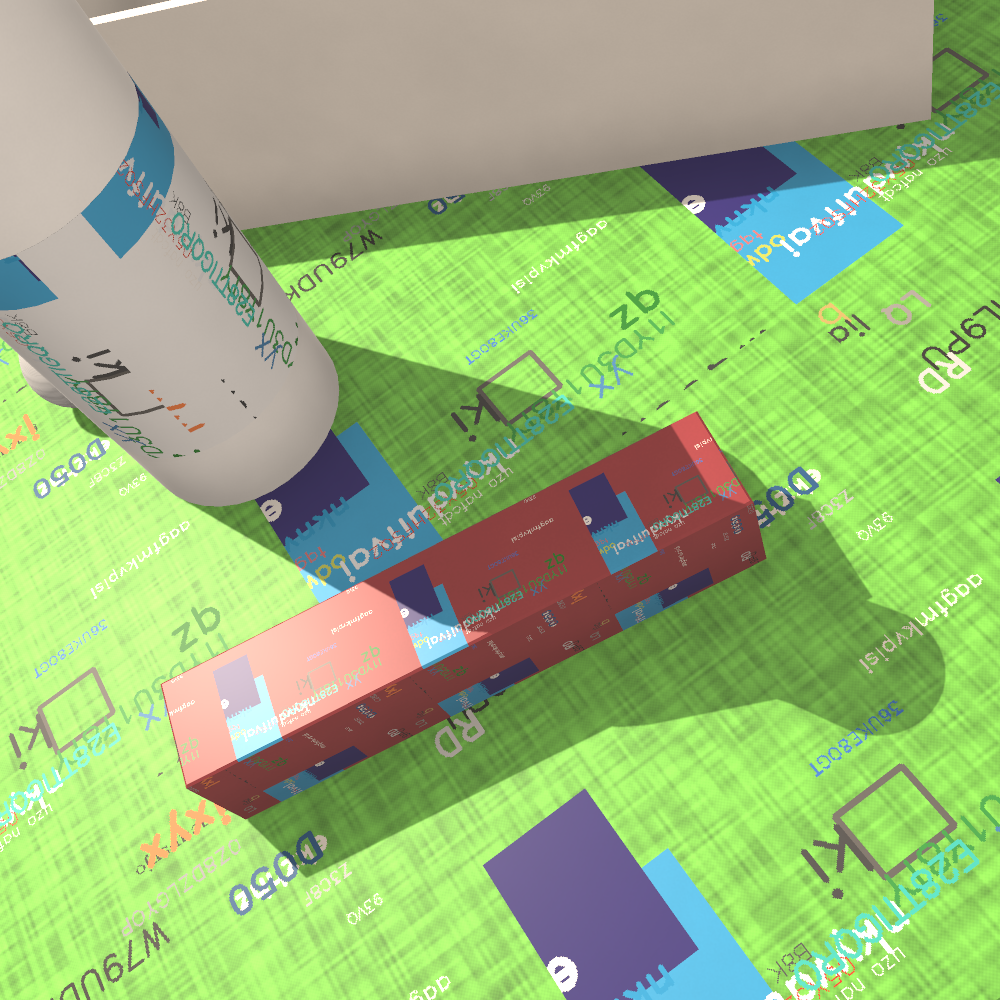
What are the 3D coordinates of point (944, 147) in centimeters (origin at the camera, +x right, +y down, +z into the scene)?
(17.2, -13.6, 46.8)

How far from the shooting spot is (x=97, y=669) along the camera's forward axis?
467 mm

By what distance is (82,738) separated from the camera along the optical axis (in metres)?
0.45

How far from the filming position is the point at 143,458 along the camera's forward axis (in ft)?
1.51

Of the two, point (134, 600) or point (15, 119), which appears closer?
point (15, 119)

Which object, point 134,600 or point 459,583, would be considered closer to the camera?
point 459,583

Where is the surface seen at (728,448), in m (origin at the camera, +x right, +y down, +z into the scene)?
(0.082, -0.018, 0.434)

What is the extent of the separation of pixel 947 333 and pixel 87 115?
29.4cm

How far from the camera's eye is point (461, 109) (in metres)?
0.49

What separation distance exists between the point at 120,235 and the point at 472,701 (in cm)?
18.8

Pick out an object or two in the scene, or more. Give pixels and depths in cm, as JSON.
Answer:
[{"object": "box", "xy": [463, 620], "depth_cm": 38.3}]

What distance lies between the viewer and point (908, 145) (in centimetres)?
47.3

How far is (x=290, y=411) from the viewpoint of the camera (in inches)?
18.25

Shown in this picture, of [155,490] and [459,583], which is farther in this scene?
[155,490]

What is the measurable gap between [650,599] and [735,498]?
1.88 inches

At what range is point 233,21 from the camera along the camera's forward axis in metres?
0.45

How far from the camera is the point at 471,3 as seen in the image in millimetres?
440

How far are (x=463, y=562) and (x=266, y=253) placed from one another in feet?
0.73
